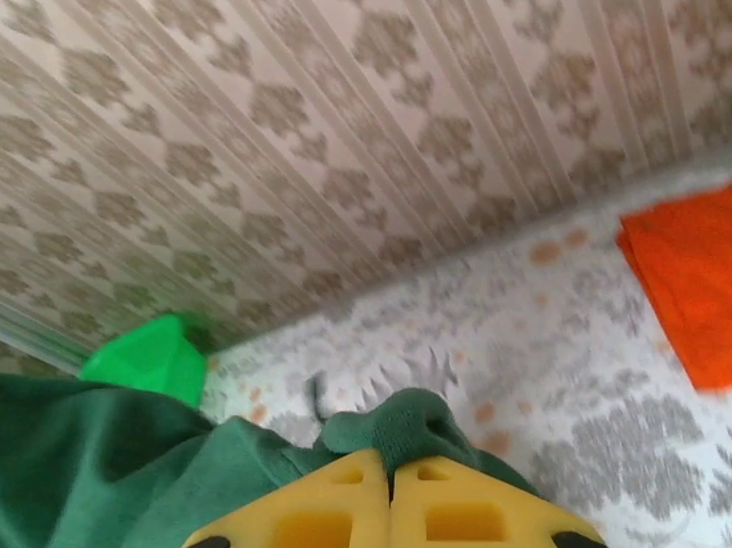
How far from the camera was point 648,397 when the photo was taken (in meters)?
0.469

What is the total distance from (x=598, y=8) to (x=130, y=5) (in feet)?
1.476

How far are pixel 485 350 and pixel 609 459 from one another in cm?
18.1

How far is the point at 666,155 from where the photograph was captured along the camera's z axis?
0.612 meters

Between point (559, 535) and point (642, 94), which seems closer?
point (559, 535)

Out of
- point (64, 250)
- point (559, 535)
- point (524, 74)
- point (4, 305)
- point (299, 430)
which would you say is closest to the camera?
point (559, 535)

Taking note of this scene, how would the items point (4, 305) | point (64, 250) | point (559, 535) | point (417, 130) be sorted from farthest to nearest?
1. point (4, 305)
2. point (64, 250)
3. point (417, 130)
4. point (559, 535)

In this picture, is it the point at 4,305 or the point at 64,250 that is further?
the point at 4,305

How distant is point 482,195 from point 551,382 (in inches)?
10.16

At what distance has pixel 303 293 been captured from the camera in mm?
833

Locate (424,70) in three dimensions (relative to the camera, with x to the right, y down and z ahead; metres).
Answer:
(0.062, -0.214, 0.543)

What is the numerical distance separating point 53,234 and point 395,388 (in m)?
0.532

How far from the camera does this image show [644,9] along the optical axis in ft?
1.598

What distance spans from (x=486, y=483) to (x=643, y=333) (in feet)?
1.654

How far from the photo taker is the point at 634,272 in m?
0.546

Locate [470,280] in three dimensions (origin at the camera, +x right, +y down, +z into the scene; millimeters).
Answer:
(137, 9, 674)

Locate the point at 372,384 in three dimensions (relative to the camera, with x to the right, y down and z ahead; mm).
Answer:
(9, 142, 668)

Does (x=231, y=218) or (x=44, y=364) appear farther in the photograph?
(x=44, y=364)

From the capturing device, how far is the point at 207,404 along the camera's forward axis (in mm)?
841

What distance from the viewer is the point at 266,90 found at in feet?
1.863

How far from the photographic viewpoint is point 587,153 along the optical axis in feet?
2.010

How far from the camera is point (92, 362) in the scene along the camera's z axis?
936 millimetres

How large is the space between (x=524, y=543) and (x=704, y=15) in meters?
0.599
